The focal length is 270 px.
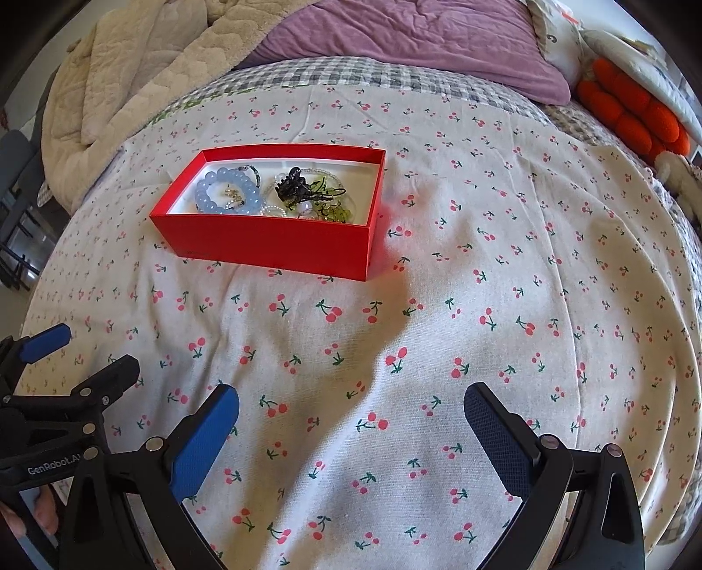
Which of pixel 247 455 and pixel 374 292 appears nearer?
pixel 247 455

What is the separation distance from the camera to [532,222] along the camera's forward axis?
0.721ft

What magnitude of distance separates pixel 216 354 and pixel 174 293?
0.073 m

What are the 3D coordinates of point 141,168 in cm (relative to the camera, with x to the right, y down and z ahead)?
(-32.1, -21.5, 27.6)

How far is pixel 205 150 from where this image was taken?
0.200 m

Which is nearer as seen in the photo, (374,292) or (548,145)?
(374,292)

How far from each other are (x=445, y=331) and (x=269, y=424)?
0.420 ft

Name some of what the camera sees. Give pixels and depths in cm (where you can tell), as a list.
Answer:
- black clip [291,187]: 18.1 cm
- purple duvet [417,39]
- orange plush [632,114]
- blue bead bracelet [228,190]
- beige quilted blanket [131,88]
- red box [272,245]: 17.6 cm

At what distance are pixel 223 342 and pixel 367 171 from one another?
0.171 metres

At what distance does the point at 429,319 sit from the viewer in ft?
0.533

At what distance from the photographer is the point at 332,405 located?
15.3 cm

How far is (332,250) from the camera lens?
17.2 cm

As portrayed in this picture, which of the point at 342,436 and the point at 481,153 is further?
the point at 481,153

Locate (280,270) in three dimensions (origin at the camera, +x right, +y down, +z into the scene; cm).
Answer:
(-5.5, -2.9, 20.2)

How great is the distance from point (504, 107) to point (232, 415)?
50.2 centimetres

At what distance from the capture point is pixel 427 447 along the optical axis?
143 millimetres

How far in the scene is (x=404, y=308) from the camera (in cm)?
16.8

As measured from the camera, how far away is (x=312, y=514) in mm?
125
